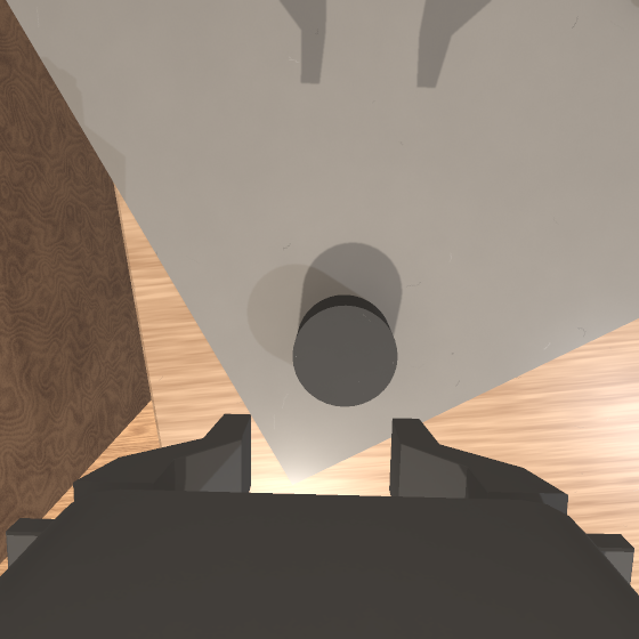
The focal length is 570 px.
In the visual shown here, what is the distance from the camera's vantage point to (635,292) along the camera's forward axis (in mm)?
293

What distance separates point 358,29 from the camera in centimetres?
27.1

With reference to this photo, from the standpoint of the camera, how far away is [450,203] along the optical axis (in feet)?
0.94

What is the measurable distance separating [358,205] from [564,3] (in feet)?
0.44

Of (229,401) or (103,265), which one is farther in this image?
(103,265)

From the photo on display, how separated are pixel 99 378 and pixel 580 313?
659 millimetres

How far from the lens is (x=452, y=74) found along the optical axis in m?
0.27

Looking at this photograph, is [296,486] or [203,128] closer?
[203,128]

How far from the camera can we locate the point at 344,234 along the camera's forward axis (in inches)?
11.47

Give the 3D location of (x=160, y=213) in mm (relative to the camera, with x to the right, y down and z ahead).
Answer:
(-82, -54, 292)

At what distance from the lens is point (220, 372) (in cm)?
31.1

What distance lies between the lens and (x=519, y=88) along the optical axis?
0.900 feet

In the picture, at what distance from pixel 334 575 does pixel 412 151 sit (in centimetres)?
23.9

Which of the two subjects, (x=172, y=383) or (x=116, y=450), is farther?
(x=116, y=450)

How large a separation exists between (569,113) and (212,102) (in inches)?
6.90

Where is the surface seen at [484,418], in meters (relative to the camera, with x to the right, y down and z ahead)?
(0.091, 0.054, 0.312)

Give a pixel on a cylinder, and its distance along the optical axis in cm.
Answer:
(345,352), 27.2 cm

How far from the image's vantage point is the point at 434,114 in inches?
10.94
